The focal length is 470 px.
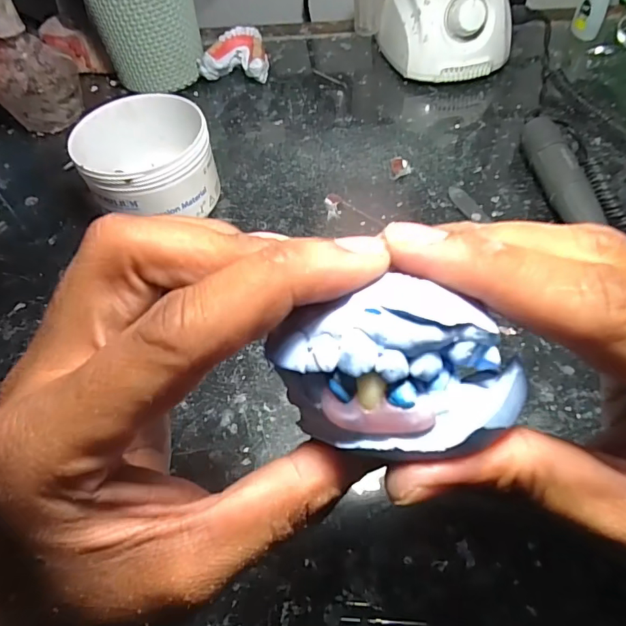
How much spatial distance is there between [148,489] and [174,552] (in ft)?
0.05

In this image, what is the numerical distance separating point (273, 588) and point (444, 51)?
16.99 inches

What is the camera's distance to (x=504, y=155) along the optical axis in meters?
0.38

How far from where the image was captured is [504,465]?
0.11 m

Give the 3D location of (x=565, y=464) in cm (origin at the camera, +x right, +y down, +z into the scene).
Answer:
(6.1, 3.7, 11.2)

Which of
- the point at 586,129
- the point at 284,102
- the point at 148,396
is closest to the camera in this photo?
the point at 148,396

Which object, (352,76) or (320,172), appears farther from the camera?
(352,76)

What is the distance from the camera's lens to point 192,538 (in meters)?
0.11

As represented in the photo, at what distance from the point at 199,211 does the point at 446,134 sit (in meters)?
0.22

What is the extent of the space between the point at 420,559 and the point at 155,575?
0.14m

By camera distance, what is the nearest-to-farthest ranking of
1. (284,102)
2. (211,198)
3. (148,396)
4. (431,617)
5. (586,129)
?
(148,396) < (431,617) < (211,198) < (586,129) < (284,102)

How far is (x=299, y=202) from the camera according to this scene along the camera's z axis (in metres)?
0.36

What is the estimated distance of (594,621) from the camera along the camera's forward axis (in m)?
0.20

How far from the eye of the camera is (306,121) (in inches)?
16.49

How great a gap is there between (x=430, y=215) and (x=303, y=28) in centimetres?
32.5

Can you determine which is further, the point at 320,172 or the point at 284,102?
the point at 284,102

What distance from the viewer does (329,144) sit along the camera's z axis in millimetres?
397

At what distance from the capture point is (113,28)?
400 millimetres

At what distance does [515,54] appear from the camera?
1.507 feet

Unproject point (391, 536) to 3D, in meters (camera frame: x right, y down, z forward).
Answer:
(0.037, 0.105, 0.218)

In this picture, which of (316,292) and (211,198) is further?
(211,198)

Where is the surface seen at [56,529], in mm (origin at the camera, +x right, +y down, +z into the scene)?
(-55, 47, 101)

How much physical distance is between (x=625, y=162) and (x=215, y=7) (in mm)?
455
